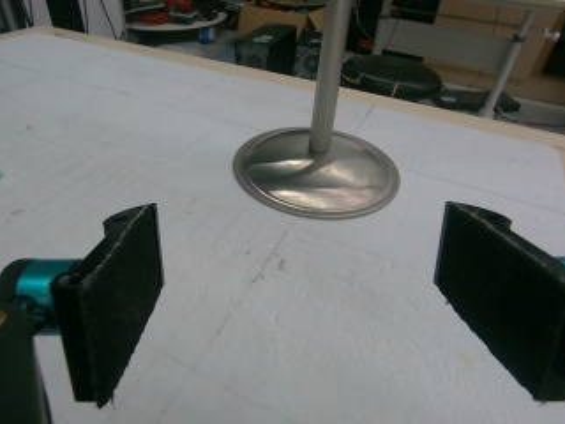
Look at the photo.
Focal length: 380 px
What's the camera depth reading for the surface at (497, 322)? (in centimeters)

8.3 centimetres

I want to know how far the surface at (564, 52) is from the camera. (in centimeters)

205.0 centimetres

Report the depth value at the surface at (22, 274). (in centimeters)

7.4 centimetres

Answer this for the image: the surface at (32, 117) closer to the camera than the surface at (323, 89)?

no

